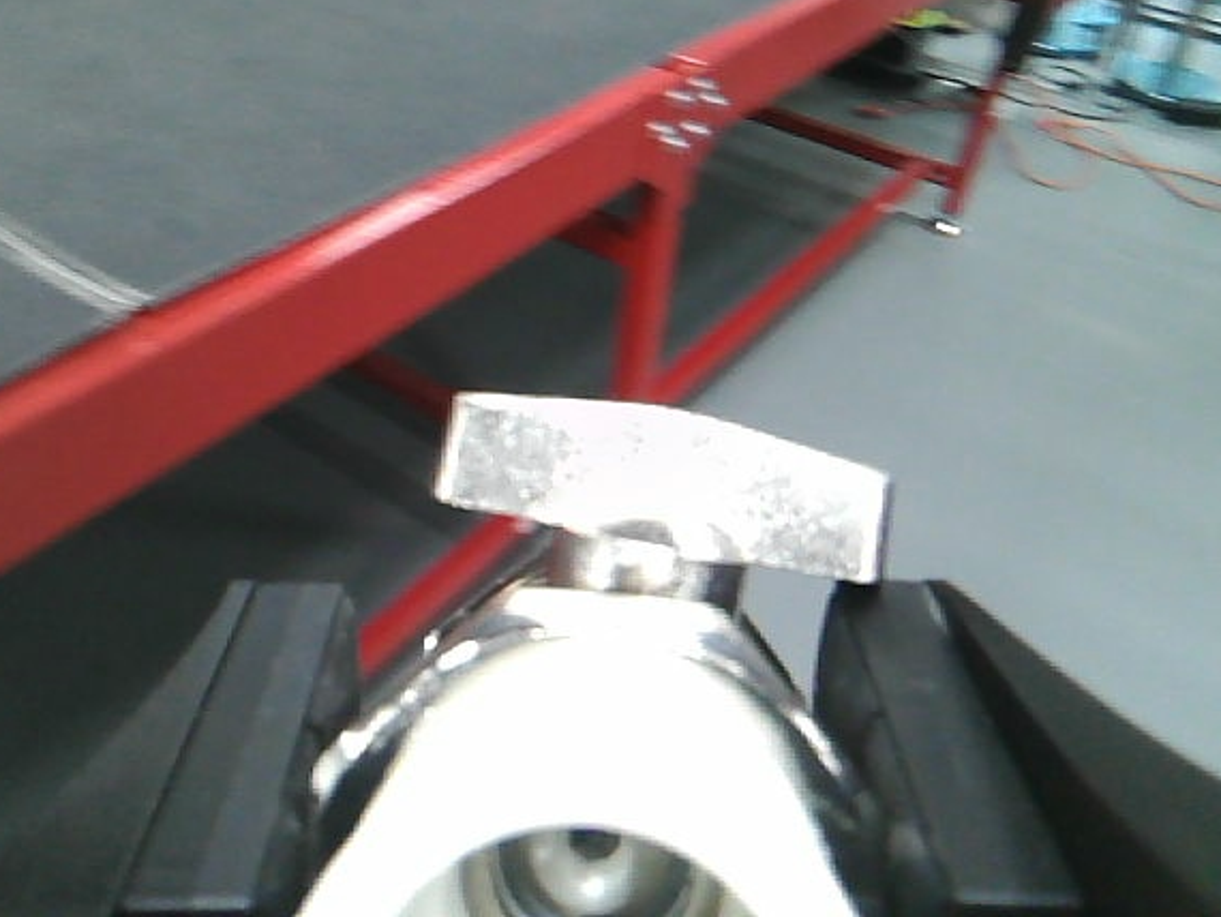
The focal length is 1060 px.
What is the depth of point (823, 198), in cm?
244.0
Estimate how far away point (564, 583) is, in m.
0.120
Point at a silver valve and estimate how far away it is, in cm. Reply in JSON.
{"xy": [669, 498], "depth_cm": 12.2}
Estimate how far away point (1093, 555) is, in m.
1.607
